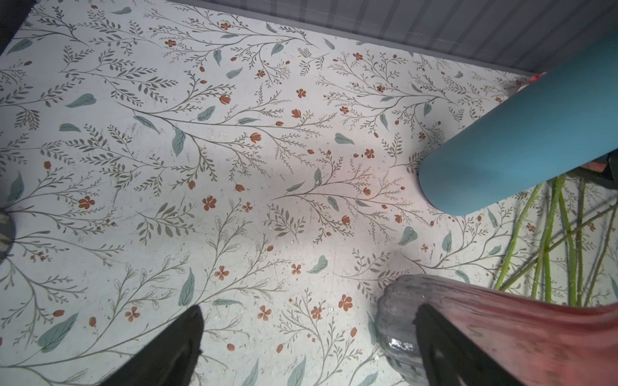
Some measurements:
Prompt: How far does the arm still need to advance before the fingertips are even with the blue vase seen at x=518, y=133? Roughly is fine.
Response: The blue vase seen at x=518, y=133: 0.14 meters.

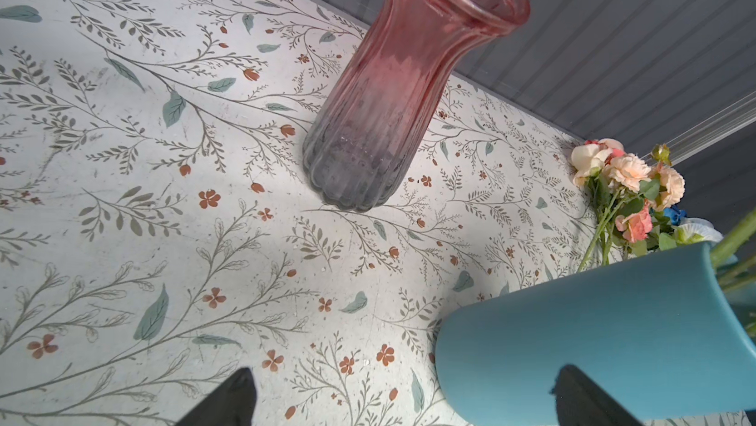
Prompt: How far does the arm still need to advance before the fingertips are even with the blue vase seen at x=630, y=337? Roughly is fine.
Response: The blue vase seen at x=630, y=337: 0.05 meters.

